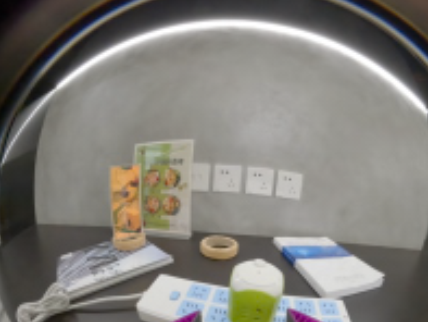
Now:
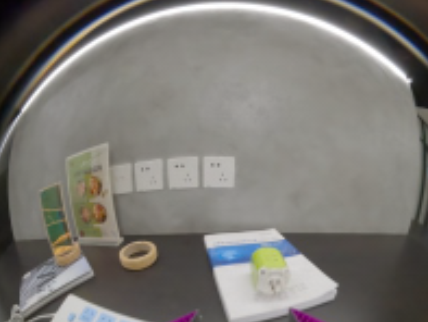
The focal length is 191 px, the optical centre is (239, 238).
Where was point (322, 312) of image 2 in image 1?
hidden
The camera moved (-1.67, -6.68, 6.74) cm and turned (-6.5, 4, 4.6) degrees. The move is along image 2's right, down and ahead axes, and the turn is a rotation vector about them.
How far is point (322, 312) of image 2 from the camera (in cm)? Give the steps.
In image 1: hidden, so can't triangulate
Estimated depth ≈ 34.5 cm
